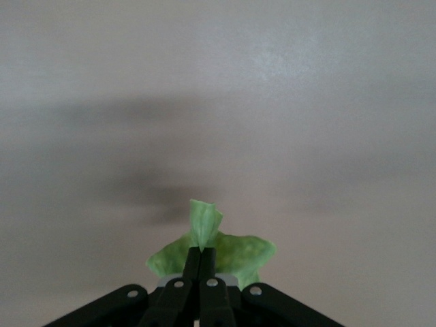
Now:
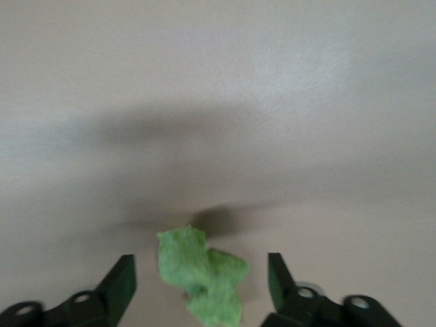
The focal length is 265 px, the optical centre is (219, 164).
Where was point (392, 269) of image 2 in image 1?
[393, 185]
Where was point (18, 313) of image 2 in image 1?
on the gripper
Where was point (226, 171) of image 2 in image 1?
[286, 88]
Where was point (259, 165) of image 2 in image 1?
[311, 87]
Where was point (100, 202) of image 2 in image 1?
[181, 102]
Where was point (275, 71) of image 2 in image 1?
[337, 12]
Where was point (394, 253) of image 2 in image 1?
[397, 172]
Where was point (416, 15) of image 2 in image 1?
out of view
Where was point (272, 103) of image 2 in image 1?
[330, 37]
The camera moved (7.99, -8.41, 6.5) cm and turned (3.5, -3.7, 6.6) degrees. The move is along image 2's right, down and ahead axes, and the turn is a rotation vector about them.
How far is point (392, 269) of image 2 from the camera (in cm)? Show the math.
Match in image 1: (393, 185)
Lens distortion: small
Corrected for the turn = (393, 185) rotated by (-3.5, 3.7, -6.6) degrees = (422, 180)
Parallax in y = 180 - 269 = -89 px
Pixels from centre = 180 - 164 = 16 px
Depth = (focal length * move down - pixels from centre * move ahead) / parallax = (265 * (-8.41) - 16 * 6.5) / (-89) = (-2228.65 - 104) / (-89) = -2332.65 / (-89) = 26.2 cm
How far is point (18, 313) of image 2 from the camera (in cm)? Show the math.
Match in image 1: it moves with the camera, so can't triangulate
Estimated depth ≈ 9.6 cm
